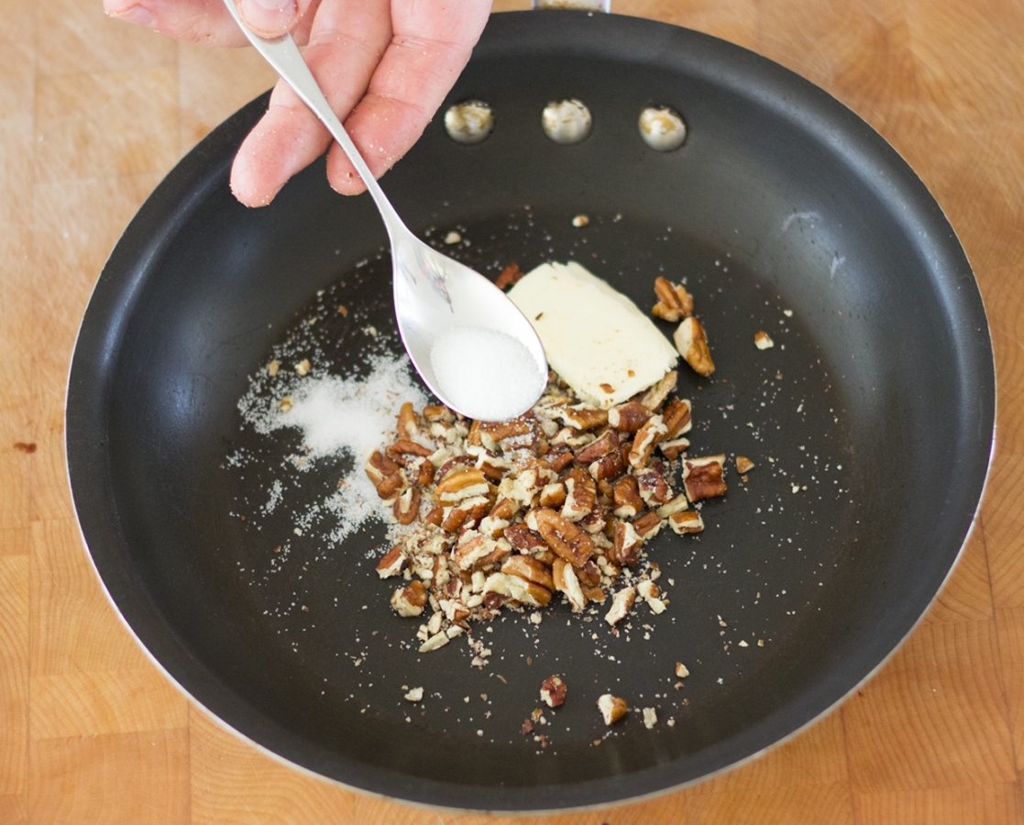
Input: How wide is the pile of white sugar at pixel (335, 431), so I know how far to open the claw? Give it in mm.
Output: 55mm
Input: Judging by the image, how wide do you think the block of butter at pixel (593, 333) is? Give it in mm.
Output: 30mm
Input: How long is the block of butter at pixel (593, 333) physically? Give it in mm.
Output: 48mm
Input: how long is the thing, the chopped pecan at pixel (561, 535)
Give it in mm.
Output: 20mm
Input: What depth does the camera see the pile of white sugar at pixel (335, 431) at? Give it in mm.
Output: 394mm
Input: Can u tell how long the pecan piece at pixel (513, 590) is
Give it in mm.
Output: 18mm
